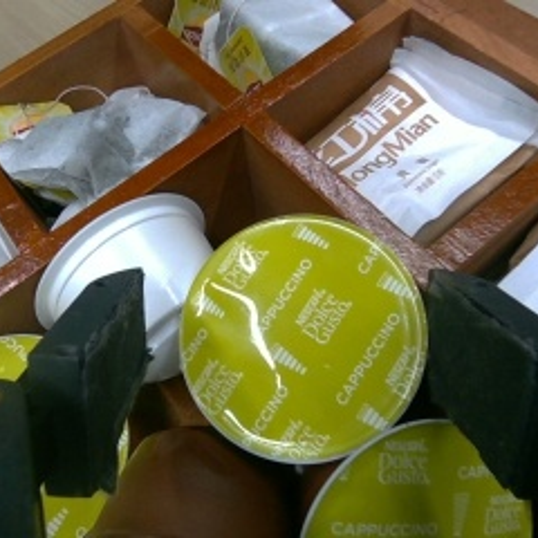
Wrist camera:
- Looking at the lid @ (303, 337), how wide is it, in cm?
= 5.1
